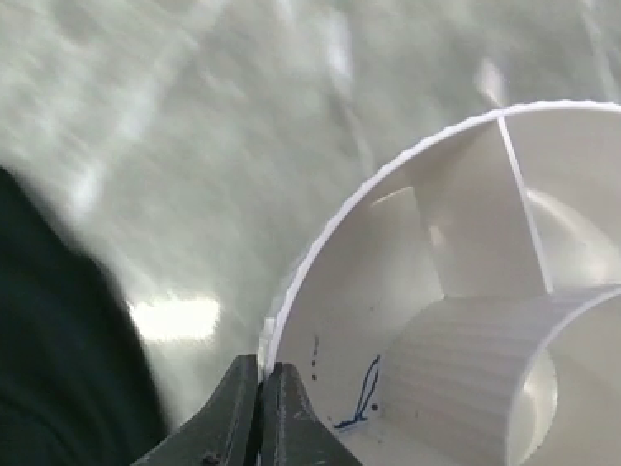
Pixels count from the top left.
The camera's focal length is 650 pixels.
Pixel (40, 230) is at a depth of 217 mm.
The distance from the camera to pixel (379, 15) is 253 mm.
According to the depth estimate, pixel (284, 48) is 248 mm from the camera.
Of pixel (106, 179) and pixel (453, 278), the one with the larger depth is pixel (106, 179).
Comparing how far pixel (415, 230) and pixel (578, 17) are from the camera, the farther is pixel (578, 17).
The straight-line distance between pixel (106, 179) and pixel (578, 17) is 190 mm.
